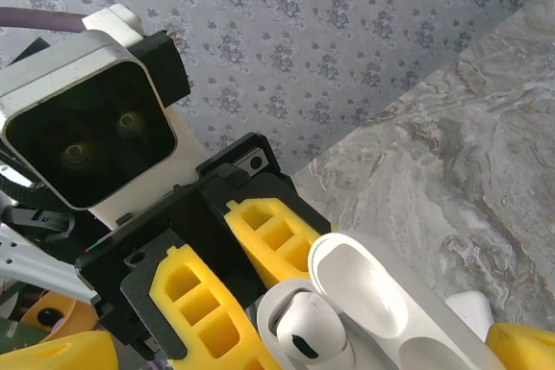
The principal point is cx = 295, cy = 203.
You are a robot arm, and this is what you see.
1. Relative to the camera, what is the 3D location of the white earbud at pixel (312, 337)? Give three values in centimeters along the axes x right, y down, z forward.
0.4, 3.0, 8.5
